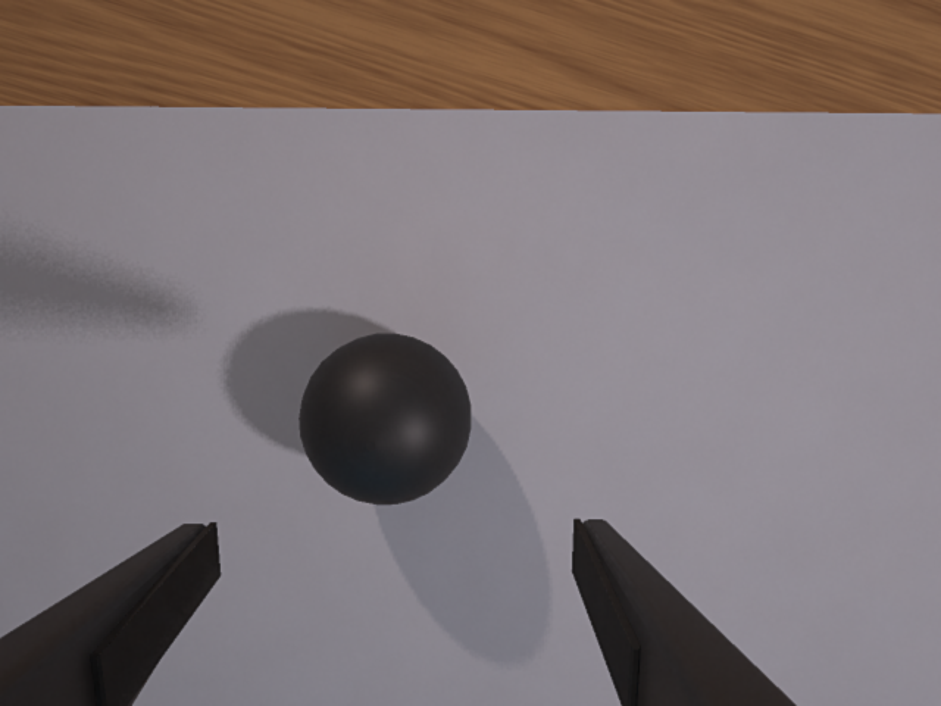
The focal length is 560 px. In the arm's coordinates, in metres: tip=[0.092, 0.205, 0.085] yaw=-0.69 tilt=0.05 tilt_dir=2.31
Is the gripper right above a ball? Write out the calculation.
Ball: at (385, 418)
Going straight down, the gripper lands at: (439, 403)
Offset right in the image ≈ -0.017 m
Offset up in the image ≈ -0.003 m
Image right, in the arm's axes = (cos(yaw), sin(yaw)) = (cos(-0.69), sin(-0.69)) = (0.771, -0.637)
Image up, in the arm's axes = (-sin(yaw), cos(yaw)) = (0.637, 0.771)
Move = offset right × image right + offset up × image up = -0.017 × (0.771, -0.637) + (-0.003) × (0.637, 0.771) = (-0.015, 0.009) m
New position = tip + move = (0.092, 0.205) + (-0.015, 0.009) = (0.077, 0.214) m
Length of the move = √((-0.015)² + 0.009²) = 0.017 m
Lined up (within 0.02 m)? 0.017 < 0.02, so yes
